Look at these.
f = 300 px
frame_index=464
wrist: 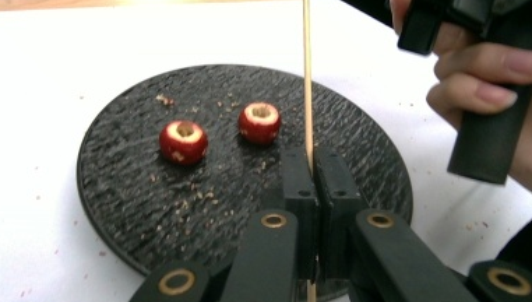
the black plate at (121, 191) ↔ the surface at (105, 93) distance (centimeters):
12
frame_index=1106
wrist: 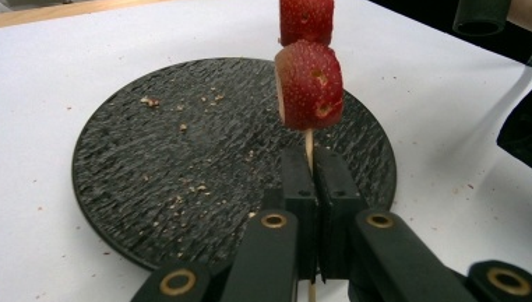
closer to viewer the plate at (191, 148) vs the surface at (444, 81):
plate at (191, 148)
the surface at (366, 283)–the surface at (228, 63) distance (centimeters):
24
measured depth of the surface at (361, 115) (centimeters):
24
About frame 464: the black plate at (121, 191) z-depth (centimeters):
16
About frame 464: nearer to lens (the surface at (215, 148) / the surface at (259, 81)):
surface at (215, 148)
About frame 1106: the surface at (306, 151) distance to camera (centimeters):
10
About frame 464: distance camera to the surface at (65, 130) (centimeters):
21
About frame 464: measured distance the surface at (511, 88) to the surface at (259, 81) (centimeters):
19
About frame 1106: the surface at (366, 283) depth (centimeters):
7
